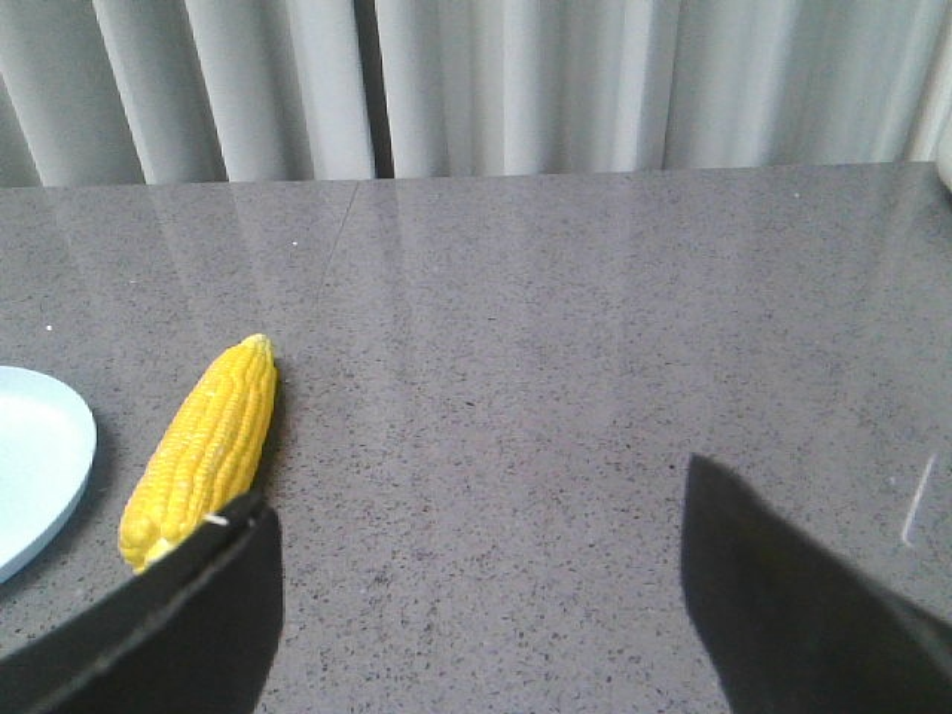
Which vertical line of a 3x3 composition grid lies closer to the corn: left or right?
Left.
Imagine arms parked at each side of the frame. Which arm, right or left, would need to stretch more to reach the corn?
Right.
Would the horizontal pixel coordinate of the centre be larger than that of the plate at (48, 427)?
Yes.
